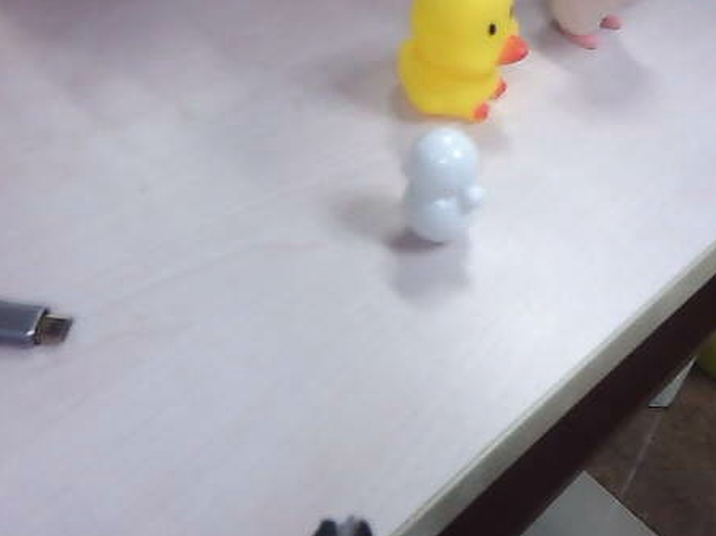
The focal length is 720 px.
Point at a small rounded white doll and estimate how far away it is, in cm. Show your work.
Location: (442, 192)
Opposite edges: (443, 127), (443, 242)
Span in pixels = 242 - 127 = 115 px
True span ≈ 3.5 cm
Depth = focal length * true span / span in pixels = 720 * 3.5 / 115 = 21.9 cm
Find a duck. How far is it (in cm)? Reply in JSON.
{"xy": [463, 36], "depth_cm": 22.9}
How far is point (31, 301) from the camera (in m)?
0.211
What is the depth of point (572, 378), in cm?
19.3
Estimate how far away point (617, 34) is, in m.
0.296
